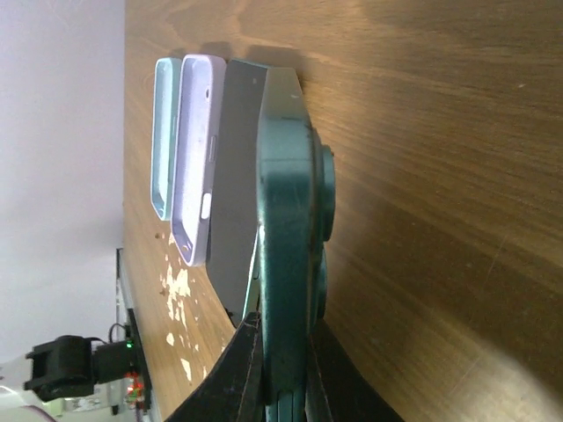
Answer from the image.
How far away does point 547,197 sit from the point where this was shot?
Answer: 73 millimeters.
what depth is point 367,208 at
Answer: 119 millimeters.
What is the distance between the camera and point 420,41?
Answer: 98 millimeters.
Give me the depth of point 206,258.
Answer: 250 millimeters.
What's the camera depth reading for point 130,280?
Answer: 673 millimeters.
